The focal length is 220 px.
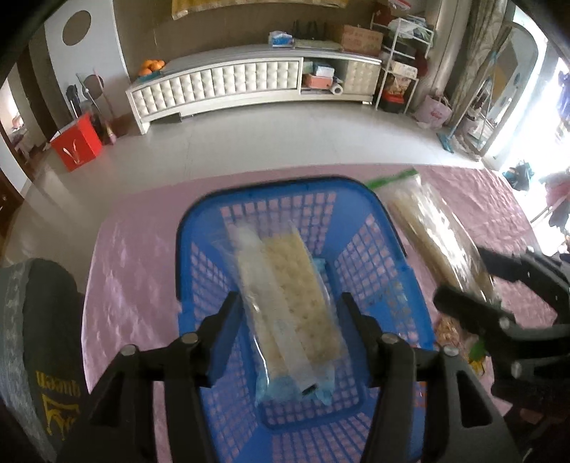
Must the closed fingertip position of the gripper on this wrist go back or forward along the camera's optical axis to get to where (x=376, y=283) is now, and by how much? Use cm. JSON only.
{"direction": "forward", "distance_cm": 5.5}

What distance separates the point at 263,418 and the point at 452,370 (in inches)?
9.06

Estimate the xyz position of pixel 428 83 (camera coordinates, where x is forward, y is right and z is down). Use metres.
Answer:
(1.113, 1.093, -1.217)

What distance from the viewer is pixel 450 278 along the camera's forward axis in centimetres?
10.1

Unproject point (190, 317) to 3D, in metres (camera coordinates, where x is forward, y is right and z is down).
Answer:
(0.137, -0.070, 0.056)

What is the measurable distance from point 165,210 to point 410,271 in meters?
0.353

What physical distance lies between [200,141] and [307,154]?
0.619 m

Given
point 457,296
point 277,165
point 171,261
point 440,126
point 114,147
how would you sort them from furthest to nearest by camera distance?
1. point 440,126
2. point 114,147
3. point 277,165
4. point 171,261
5. point 457,296

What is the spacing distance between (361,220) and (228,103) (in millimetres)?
1392

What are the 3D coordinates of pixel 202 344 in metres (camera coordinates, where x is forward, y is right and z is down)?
(0.072, -0.033, 0.040)

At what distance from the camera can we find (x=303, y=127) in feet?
3.860

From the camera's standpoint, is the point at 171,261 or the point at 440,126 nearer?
the point at 171,261

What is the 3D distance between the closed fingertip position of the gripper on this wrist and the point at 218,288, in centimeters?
11.8

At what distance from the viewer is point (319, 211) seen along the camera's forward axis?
0.727 feet

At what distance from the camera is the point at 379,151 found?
3.676 feet

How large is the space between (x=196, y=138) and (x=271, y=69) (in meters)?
0.637

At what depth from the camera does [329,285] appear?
0.898ft

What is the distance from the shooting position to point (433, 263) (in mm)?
103

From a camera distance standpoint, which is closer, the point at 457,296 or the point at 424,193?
the point at 457,296

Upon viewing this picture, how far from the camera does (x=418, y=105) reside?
1.300 metres

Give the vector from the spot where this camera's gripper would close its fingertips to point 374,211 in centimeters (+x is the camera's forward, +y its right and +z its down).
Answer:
(5.2, 7.6, -5.9)

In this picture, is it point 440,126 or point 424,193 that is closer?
point 424,193

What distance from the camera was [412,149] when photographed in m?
1.168

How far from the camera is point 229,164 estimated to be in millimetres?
1010

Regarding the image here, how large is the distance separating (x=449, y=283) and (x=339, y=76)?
1.611 meters

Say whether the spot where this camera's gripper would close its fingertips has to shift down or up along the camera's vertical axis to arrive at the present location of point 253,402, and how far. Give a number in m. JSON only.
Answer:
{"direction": "down", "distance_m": 0.152}

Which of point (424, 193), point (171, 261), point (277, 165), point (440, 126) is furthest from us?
point (440, 126)
